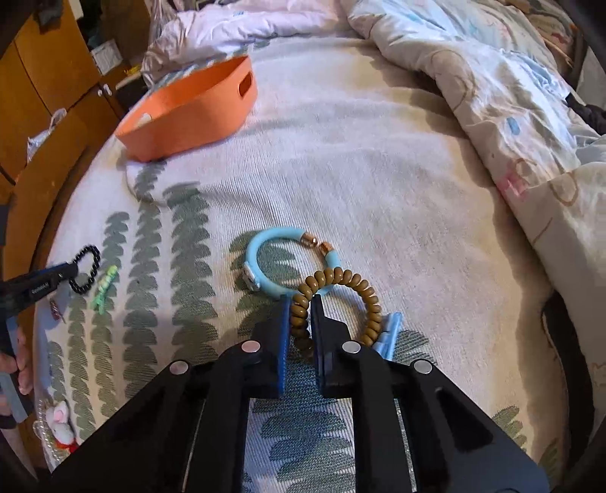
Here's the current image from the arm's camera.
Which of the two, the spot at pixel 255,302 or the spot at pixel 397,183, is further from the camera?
The spot at pixel 397,183
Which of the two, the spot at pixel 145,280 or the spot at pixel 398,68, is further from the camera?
The spot at pixel 398,68
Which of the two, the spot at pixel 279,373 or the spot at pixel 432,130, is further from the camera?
The spot at pixel 432,130
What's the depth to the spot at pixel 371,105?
0.233 meters
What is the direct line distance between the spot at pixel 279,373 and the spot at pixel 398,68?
0.476 meters
